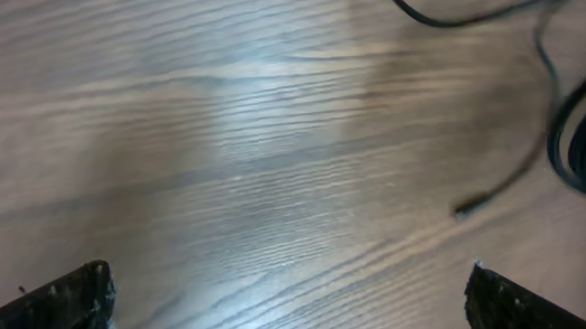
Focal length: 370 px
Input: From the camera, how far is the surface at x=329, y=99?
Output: Approx. 0.282 m
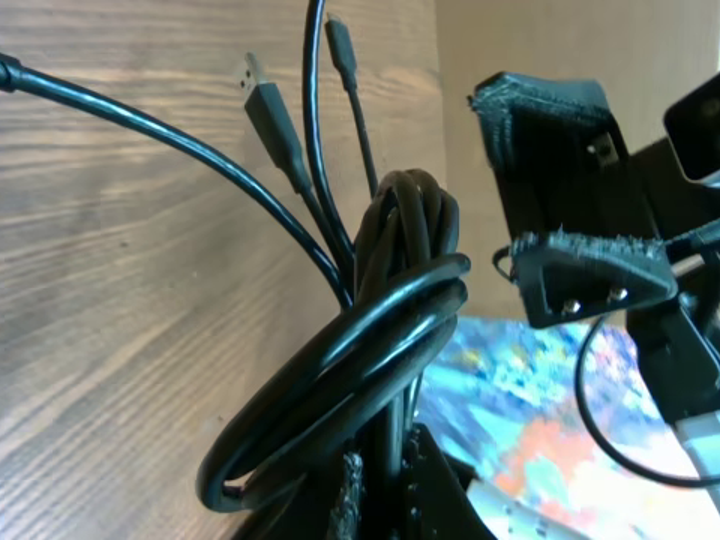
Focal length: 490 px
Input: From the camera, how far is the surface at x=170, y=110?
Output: Approx. 0.341 m
